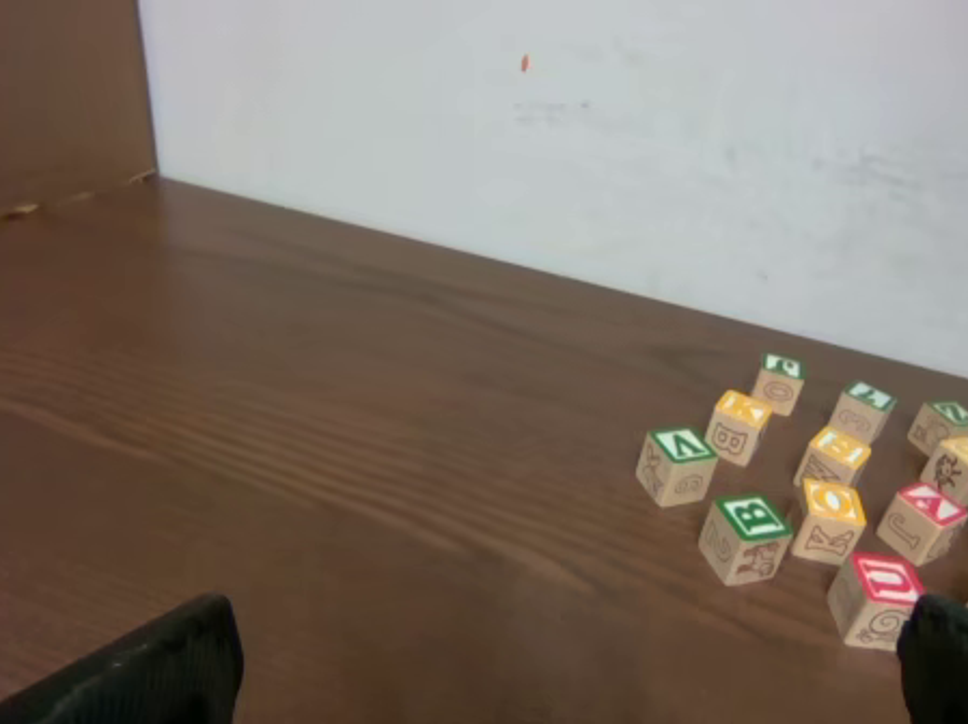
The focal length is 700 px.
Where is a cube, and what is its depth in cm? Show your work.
Location: (874, 591)
Endpoints: (850, 645), (893, 558)
Apparent size = √((893 − 850)² + (645 − 558)²) = 97 px
True size ≈ 4.5 cm
Depth = focal length × true size ÷ apparent size = 700 × 4.5 ÷ 97 = 32.5 cm
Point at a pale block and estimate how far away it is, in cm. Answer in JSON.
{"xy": [921, 520], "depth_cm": 36.7}
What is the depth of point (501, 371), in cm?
47.2
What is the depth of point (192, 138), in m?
0.66
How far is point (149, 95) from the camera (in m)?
0.64
